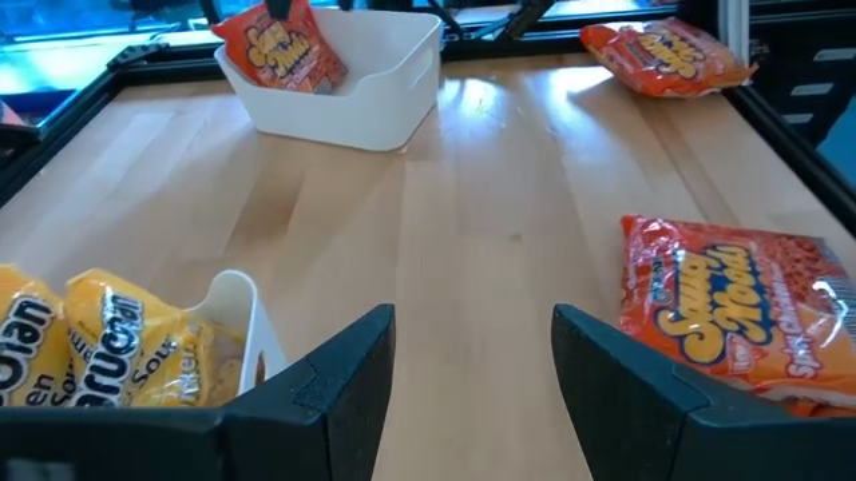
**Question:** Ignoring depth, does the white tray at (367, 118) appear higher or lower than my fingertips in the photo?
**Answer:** higher

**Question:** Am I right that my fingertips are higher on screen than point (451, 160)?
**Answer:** no

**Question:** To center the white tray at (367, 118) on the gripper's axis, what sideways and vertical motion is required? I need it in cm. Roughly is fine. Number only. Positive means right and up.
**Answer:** (-7, +3)

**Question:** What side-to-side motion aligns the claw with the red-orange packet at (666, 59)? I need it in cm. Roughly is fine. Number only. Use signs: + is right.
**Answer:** +22

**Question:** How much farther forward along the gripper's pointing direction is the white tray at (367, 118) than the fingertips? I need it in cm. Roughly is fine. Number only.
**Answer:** 32

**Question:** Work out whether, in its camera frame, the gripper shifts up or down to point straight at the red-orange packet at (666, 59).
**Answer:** up

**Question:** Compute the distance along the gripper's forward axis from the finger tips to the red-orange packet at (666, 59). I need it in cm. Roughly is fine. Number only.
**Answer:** 36

